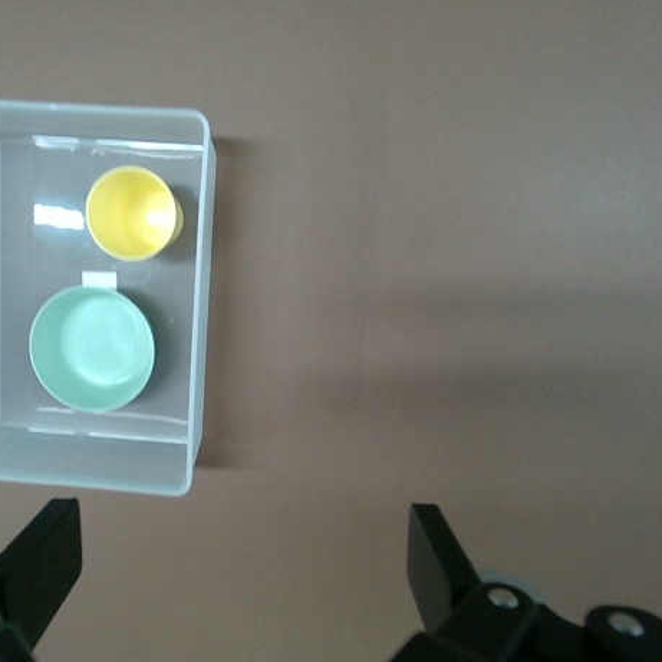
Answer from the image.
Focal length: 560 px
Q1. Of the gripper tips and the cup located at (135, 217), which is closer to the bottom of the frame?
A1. The gripper tips.

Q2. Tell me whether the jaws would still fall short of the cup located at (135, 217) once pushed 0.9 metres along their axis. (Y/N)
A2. N.

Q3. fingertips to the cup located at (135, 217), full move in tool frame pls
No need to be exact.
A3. Left by 13 centimetres, up by 13 centimetres, forward by 39 centimetres.

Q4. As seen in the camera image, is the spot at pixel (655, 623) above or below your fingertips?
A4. Below.

